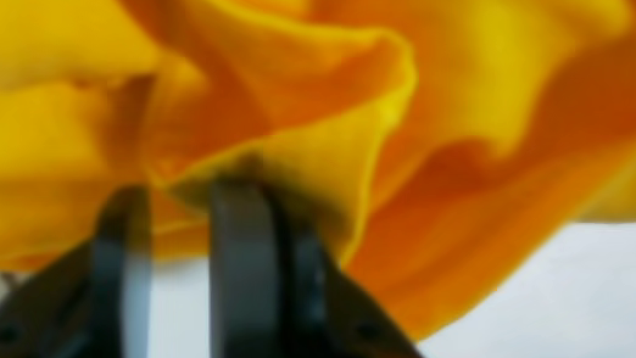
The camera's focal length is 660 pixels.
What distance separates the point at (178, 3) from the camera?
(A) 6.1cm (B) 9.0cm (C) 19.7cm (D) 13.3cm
(D)
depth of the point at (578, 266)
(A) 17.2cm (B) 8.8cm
(A)
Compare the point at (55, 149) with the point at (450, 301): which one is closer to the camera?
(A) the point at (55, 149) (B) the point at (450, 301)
(A)
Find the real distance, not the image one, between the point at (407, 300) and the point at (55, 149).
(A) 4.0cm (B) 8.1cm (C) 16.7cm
(B)
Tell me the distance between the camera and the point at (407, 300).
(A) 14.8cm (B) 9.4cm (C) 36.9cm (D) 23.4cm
(A)
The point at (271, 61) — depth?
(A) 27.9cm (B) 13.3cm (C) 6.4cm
(B)
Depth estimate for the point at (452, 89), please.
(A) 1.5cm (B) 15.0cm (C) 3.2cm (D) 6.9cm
(B)
